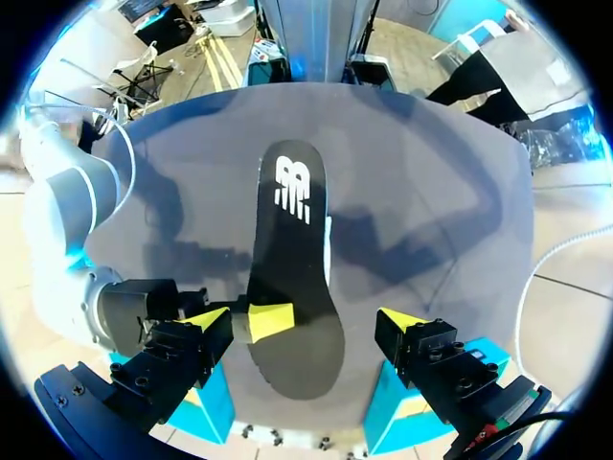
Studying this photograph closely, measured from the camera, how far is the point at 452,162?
1.190 ft

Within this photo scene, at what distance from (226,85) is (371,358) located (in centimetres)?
174.2

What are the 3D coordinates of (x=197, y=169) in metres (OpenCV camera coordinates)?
(-0.239, -0.147, 0.392)

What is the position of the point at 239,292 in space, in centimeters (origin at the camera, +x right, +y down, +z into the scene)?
(-13.7, 12.2, 40.1)

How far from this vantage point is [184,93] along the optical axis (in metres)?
1.142

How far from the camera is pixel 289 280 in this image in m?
0.161

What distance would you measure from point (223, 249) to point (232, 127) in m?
0.267

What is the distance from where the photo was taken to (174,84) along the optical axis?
113.9cm

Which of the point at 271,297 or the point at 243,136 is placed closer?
the point at 271,297

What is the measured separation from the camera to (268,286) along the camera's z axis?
0.520 feet

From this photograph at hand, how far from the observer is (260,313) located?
0.141 metres

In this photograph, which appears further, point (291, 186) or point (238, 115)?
point (238, 115)

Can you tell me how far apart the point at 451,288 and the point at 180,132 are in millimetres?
762

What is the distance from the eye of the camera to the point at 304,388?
0.164 m

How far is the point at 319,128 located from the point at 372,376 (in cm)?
58.7

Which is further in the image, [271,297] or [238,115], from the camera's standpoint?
[238,115]

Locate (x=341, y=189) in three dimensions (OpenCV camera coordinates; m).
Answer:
(0.070, -0.088, 0.380)

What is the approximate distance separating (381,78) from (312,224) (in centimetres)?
107.9

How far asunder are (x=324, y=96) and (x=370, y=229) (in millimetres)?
307

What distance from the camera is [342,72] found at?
0.649 metres

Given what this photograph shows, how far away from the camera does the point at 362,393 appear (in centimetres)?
40.1
